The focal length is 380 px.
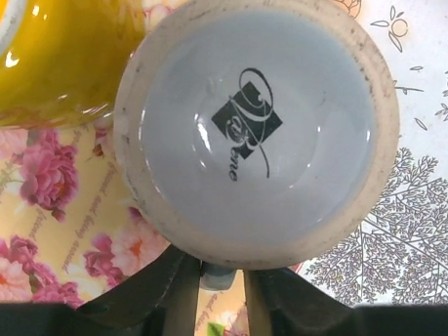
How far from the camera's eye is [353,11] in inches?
7.05

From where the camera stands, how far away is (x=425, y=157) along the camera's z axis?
0.191 metres

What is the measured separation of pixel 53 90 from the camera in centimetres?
11.4

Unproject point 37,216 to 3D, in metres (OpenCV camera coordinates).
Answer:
(-0.092, 0.024, 0.186)

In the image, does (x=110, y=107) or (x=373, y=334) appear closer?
(x=373, y=334)

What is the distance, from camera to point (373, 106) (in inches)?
3.42

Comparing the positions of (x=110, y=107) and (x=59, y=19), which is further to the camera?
(x=110, y=107)

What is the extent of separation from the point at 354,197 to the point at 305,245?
1.6 cm

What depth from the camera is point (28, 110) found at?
117 mm

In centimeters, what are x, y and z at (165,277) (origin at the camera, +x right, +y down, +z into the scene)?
(-1.5, 2.7, 9.4)

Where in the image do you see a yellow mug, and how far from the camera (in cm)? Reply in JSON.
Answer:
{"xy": [9, 25], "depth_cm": 9.1}

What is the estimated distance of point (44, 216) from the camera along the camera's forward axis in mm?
186

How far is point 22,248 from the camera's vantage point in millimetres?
188

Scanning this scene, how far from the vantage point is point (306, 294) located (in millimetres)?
83

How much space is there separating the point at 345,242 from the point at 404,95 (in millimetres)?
78

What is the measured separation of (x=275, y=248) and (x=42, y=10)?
80mm

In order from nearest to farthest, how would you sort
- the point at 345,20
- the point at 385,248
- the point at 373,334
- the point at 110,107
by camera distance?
the point at 373,334 < the point at 345,20 < the point at 110,107 < the point at 385,248

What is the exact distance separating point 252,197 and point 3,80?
68 millimetres
